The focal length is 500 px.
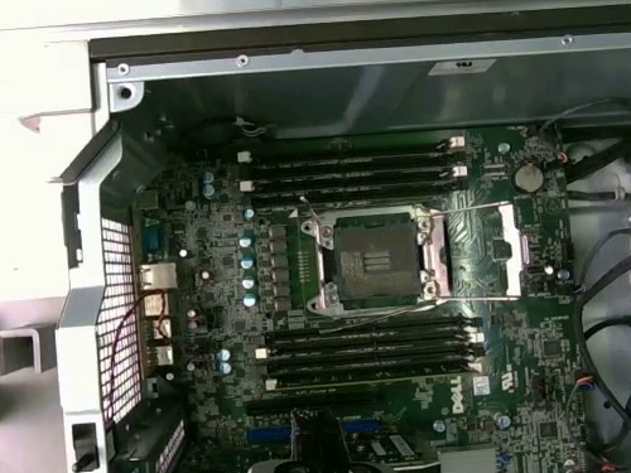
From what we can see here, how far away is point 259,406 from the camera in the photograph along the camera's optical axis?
343 millimetres

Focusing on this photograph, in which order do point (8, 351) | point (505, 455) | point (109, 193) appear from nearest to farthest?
point (109, 193)
point (8, 351)
point (505, 455)

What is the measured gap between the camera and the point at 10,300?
352 mm

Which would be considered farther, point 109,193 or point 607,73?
point 607,73

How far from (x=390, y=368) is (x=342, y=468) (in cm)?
24.9

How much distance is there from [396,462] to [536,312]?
15.8 cm

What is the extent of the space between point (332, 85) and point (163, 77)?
0.091 m

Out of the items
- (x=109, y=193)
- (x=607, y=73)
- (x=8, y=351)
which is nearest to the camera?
(x=109, y=193)

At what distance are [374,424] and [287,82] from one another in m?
0.236

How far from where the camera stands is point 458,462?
35.1 centimetres

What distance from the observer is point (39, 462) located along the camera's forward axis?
34.3 centimetres

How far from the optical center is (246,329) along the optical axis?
0.349 metres

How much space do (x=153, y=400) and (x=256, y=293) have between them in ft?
0.327

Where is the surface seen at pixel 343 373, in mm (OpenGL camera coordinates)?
(20, -97, -351)

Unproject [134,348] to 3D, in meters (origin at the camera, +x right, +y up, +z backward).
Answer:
(-0.113, -0.070, -0.301)

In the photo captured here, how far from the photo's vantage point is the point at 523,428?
0.360 meters

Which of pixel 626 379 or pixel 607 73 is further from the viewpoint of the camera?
pixel 626 379

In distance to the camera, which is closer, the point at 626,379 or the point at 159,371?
the point at 159,371

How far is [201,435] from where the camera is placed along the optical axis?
1.126 feet

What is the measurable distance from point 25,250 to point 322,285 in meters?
0.222

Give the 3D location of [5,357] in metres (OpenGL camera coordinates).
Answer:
(-0.207, -0.081, -0.315)

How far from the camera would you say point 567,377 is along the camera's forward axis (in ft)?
1.200

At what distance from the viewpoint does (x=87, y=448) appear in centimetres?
19.4
